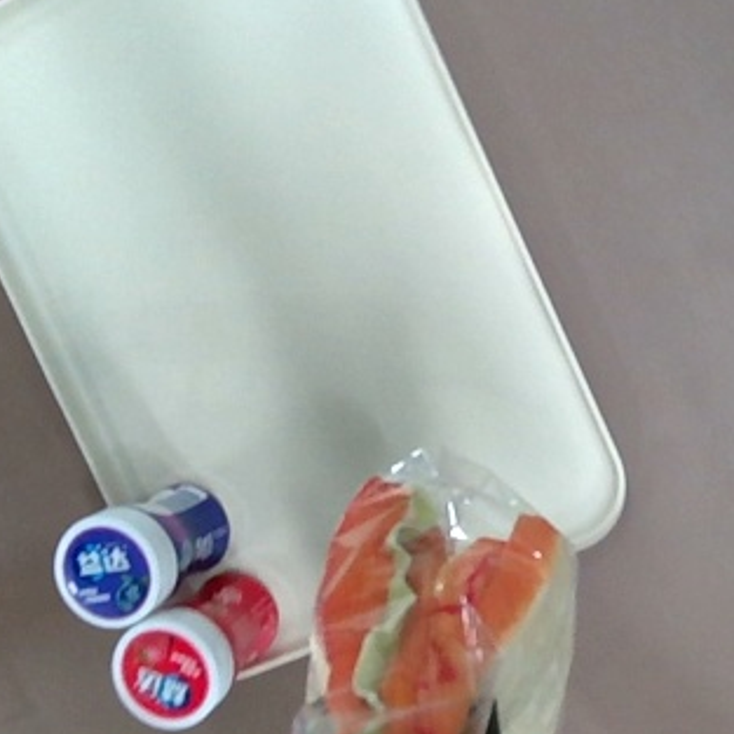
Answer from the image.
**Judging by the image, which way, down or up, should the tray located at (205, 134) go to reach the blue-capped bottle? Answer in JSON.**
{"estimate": "down"}

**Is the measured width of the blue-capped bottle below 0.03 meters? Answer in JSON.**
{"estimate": false}

